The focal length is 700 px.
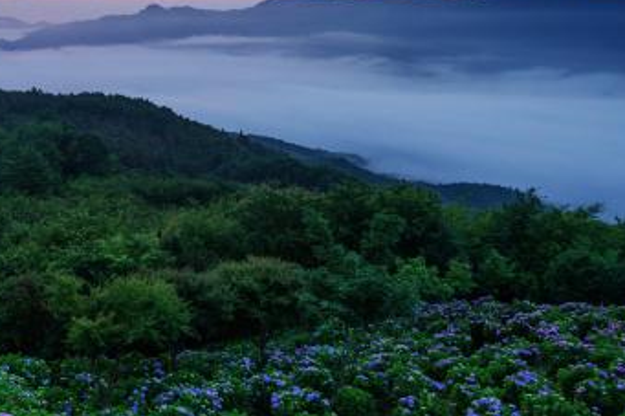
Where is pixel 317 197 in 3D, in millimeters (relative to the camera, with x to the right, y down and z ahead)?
(78, -498, 33722)

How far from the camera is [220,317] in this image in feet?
70.9

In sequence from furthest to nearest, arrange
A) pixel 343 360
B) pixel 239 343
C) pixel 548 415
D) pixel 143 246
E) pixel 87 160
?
pixel 87 160, pixel 143 246, pixel 239 343, pixel 343 360, pixel 548 415

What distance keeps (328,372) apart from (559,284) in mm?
14298

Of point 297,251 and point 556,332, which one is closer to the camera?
point 556,332

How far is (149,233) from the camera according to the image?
2848 centimetres

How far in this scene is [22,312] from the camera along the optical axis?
20.6 metres

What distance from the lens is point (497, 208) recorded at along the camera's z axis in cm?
3475

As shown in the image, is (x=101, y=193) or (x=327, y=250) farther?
(x=101, y=193)

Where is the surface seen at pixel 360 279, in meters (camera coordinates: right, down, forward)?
(1.19, 2.00, 20.02)

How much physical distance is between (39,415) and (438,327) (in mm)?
13902

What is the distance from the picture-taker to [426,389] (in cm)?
1424

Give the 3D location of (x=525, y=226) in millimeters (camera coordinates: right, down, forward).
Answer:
(8738, 797, 32074)

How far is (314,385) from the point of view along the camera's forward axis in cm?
1490

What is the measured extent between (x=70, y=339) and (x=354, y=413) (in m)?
6.72

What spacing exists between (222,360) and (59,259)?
344 inches

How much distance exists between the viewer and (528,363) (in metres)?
17.5

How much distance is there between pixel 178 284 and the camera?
22507mm

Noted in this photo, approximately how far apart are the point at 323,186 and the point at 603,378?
194 ft

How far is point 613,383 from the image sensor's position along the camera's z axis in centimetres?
1519

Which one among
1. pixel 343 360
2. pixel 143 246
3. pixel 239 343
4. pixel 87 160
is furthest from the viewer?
pixel 87 160

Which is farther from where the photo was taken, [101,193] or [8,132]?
[8,132]

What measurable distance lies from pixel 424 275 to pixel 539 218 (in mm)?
10886
